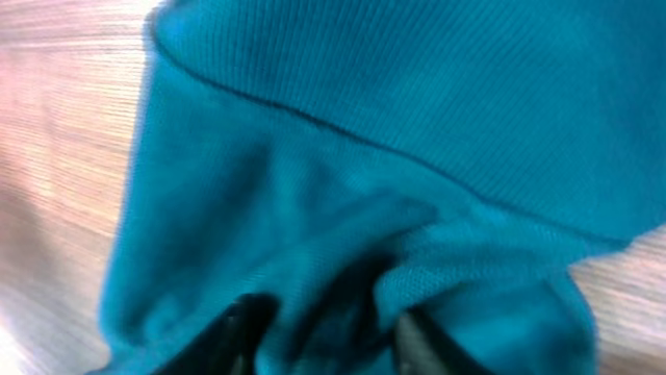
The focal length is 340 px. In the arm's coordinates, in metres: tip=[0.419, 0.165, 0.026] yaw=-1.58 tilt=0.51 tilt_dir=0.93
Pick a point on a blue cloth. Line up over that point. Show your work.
Blue cloth: pixel (429, 209)
Where the gripper would land: (368, 268)
Offset right in the picture ≈ 0.022 m
Offset up in the picture ≈ 0.025 m
Picture right, in the arm's axes = (cos(yaw), sin(yaw)) = (cos(-1.58), sin(-1.58)) = (-0.009, -1.000)
Picture up, in the arm's axes = (-sin(yaw), cos(yaw)) = (1.000, -0.009)
Move = offset right * picture right + offset up * picture up = 0.022 * (-0.009, -1.000) + 0.025 * (1.000, -0.009) = (0.025, -0.022) m
New position = tip + move = (0.419, 0.165) + (0.025, -0.022) = (0.444, 0.143) m
Distance to move = sqrt(0.025^2 + (-0.022)^2) = 0.033 m
Lined up before the move (within 0.02 m)? 0.033 >= 0.02, so no
